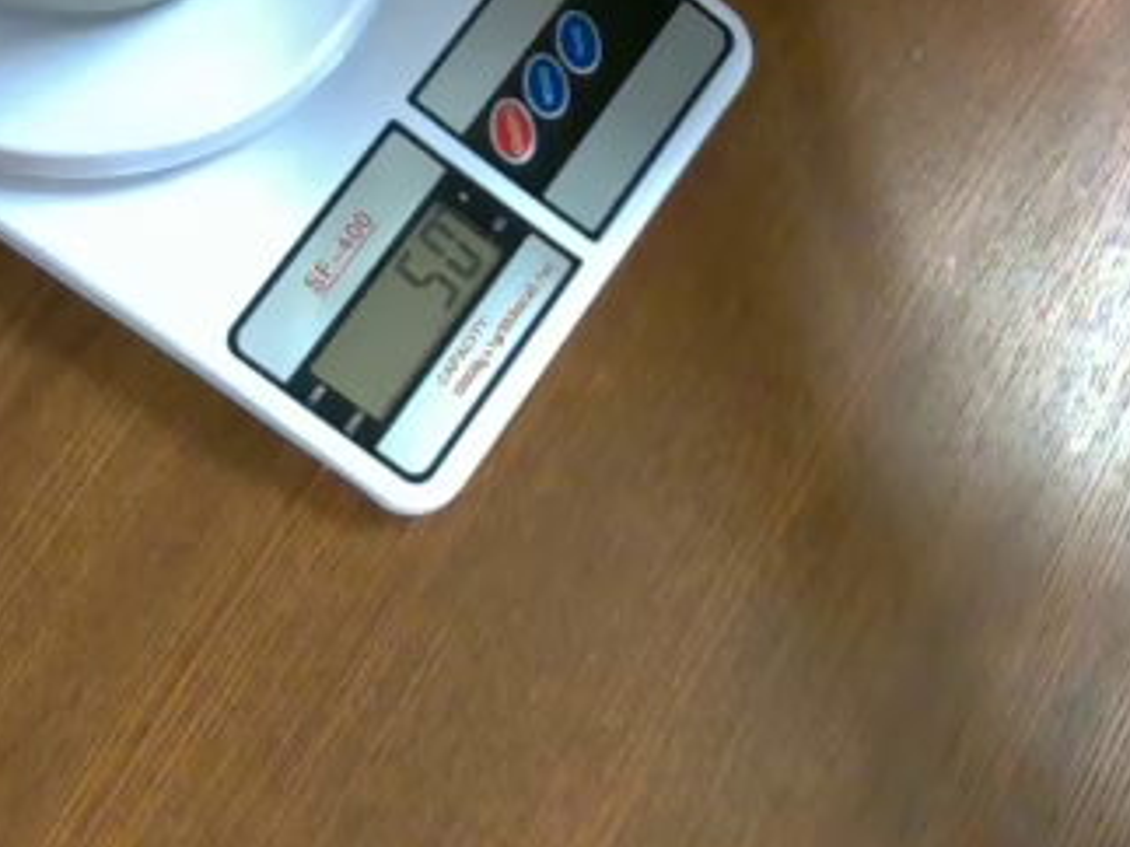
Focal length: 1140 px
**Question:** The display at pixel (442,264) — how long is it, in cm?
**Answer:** 5 cm

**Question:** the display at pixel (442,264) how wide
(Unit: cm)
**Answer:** 2 cm

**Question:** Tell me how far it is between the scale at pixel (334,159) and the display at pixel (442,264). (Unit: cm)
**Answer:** 3 cm

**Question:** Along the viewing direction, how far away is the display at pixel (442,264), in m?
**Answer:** 0.26 m

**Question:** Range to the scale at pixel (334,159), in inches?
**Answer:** 10 in

